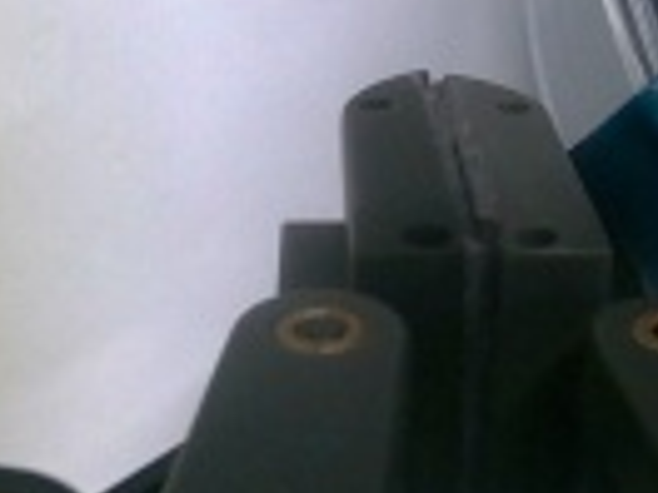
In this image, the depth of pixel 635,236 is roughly 9.4 cm.
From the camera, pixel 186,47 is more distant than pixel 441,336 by 5.9 cm.
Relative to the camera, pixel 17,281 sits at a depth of 13.4 cm.
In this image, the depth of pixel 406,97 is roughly 11.0 cm.
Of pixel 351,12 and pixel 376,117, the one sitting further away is pixel 351,12.
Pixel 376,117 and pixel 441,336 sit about 2.9 cm from each other.
